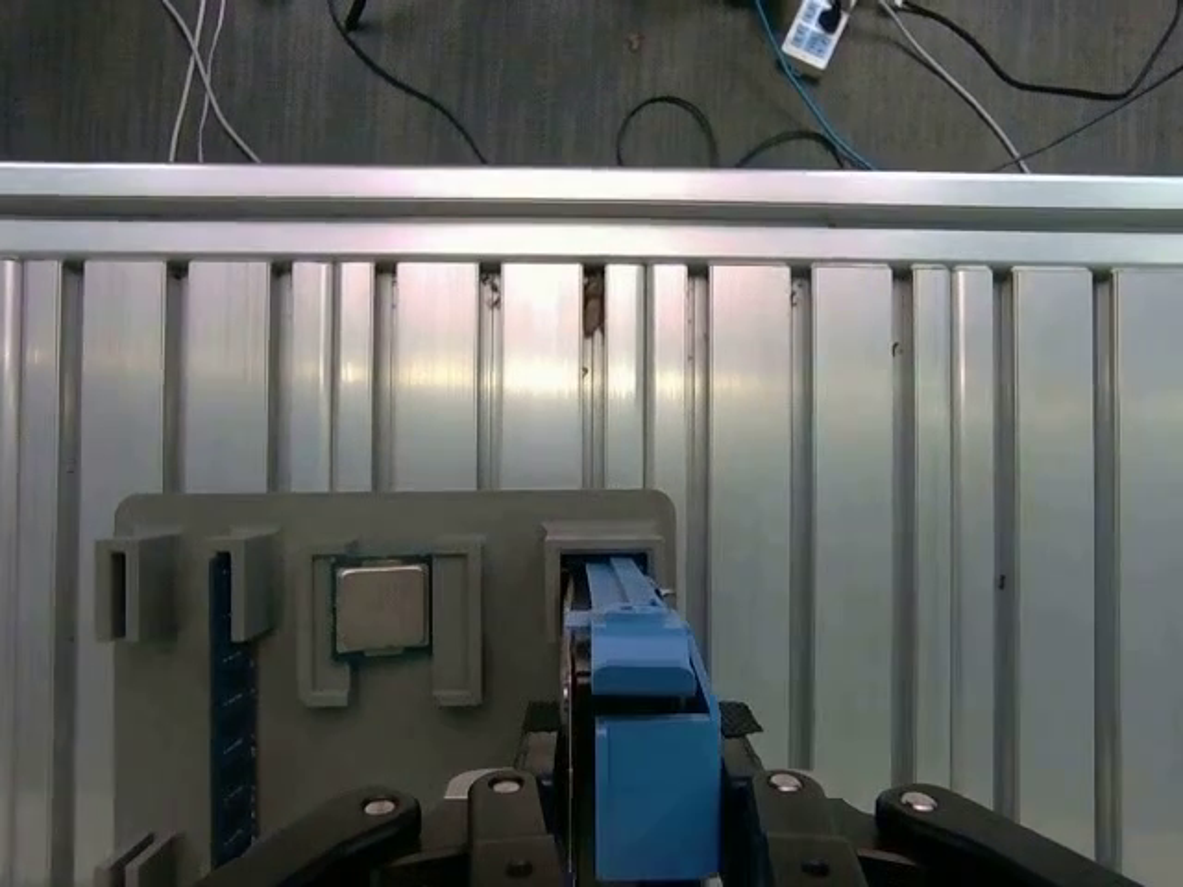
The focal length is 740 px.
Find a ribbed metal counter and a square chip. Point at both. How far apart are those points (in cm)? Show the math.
Ribbed metal counter: at (886, 464), depth ≈ 28.3 cm
Square chip: at (381, 605), depth ≈ 25.9 cm
Gap across the image ≈ 19.5 cm
Depth gap = 28.3 - 25.9 = 2.4 cm
Distance = √(gap across the image² + depth gap²) = √(19.5² + 2.4²) = 19.6 cm
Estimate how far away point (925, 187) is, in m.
0.283
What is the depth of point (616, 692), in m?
0.125
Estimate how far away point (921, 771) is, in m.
0.280
